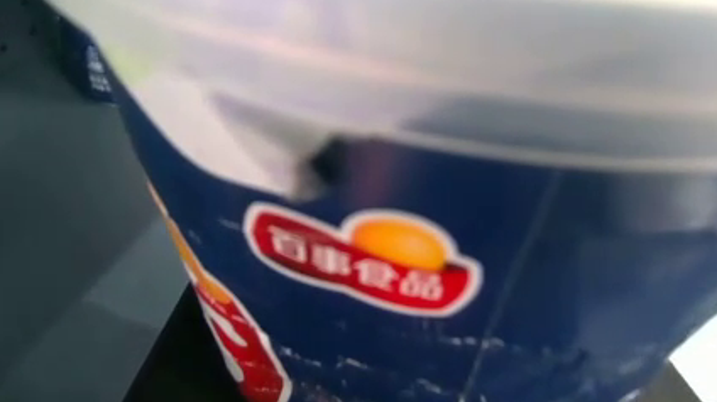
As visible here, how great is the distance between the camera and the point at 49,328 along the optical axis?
0.931ft

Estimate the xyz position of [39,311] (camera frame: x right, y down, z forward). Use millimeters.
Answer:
(-169, 59, 288)

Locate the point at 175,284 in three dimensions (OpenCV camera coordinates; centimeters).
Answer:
(-10.5, 4.8, 31.5)

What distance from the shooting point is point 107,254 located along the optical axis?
0.316 m

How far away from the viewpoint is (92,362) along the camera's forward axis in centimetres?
27.9

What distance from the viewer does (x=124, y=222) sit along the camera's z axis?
331mm

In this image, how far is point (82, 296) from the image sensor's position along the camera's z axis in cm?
29.8

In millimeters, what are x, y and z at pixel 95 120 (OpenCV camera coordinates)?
(-178, -54, 372)

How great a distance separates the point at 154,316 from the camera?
0.300m

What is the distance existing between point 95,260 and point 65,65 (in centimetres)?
16.1

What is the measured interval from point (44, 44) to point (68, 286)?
0.646ft

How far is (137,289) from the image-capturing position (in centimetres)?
30.8

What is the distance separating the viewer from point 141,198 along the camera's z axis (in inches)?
13.50

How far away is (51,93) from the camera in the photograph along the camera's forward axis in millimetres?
377
